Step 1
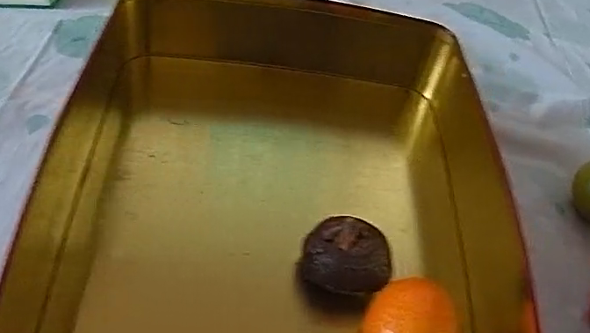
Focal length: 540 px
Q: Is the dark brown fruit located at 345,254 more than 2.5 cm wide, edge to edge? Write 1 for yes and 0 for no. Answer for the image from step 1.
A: 1
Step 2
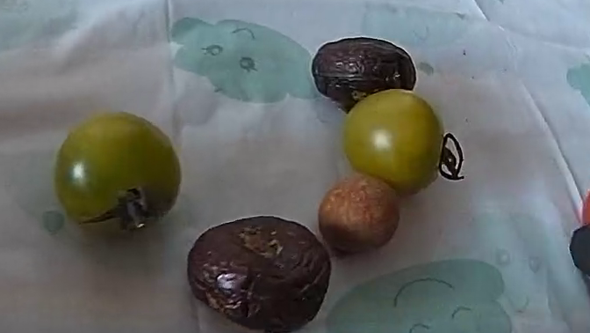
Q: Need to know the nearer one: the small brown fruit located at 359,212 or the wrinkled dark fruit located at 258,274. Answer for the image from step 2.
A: It's the wrinkled dark fruit.
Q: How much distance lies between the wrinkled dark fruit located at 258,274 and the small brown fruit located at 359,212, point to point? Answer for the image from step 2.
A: Close to 4.2 cm.
